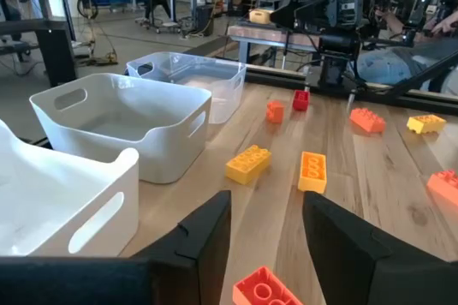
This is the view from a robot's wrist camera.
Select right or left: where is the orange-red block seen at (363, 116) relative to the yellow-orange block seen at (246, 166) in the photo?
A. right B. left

A. right

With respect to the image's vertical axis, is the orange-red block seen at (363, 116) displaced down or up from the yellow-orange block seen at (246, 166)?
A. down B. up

B. up

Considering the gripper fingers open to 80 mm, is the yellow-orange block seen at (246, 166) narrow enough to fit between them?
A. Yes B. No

A. Yes

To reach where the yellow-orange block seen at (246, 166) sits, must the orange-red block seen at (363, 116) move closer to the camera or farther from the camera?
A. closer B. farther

A. closer

